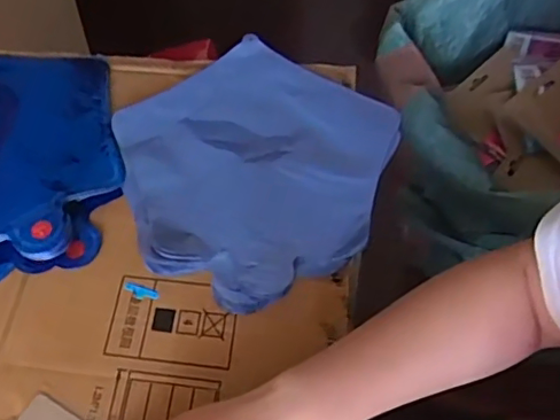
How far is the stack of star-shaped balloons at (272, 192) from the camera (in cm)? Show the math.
Edges: (114, 137), (399, 137)
Physical span: about 23.6 cm
Span in the image = 399 - 114 = 285 px
Focal length: about 640 px
Depth = focal length * physical span / span in the image = 640 * 23.6 / 285 = 53.0 cm
